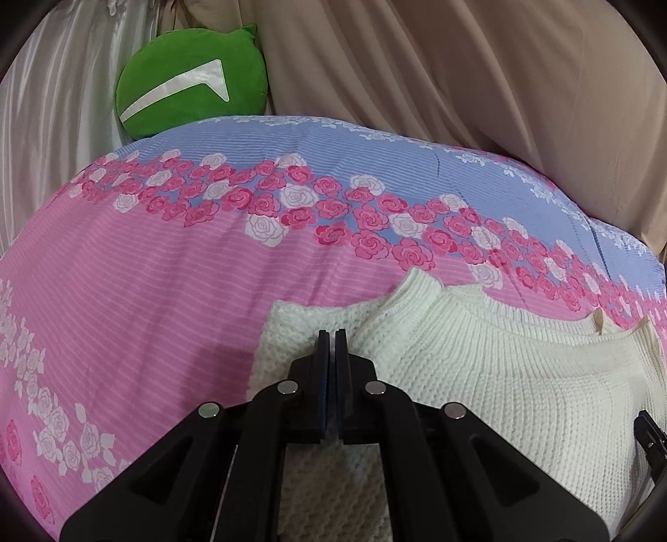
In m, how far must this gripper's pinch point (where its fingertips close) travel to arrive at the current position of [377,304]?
0.030

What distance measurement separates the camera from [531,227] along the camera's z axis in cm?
23.5

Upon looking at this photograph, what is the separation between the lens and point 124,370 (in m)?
0.098

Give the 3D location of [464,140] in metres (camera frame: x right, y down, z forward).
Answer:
(0.252, -0.252, 0.399)

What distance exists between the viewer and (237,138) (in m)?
0.278

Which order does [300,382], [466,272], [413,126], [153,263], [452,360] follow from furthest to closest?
[413,126] > [466,272] > [153,263] > [452,360] > [300,382]

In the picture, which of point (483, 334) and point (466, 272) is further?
point (466, 272)

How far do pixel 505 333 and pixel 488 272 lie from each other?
0.063 m

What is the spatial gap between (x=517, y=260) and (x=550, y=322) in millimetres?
70

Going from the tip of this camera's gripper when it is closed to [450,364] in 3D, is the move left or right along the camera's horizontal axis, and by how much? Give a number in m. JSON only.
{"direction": "right", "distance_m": 0.057}

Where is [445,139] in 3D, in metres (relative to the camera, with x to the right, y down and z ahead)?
(0.216, -0.253, 0.409)

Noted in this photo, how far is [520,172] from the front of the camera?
0.296 metres

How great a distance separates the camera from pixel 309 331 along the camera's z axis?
11.5 cm

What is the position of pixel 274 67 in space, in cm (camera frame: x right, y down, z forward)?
(-10.9, -38.6, 36.3)

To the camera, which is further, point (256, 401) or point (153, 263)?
point (153, 263)

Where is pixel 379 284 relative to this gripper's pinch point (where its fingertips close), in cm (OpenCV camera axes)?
(3.0, -2.8, 2.9)

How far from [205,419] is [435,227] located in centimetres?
20.9

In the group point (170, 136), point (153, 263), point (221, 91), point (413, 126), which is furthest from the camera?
point (413, 126)

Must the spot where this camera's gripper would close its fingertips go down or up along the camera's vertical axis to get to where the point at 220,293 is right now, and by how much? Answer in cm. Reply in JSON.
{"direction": "up", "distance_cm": 2.3}

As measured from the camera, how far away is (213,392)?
0.102 metres

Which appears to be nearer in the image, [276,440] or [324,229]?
[276,440]

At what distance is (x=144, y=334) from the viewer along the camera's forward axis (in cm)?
11.4

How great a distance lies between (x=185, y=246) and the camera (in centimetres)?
16.2

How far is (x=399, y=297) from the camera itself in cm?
12.9

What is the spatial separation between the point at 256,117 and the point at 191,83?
0.544 feet

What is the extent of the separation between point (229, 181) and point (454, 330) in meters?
0.219

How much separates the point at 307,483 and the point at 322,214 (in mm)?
175
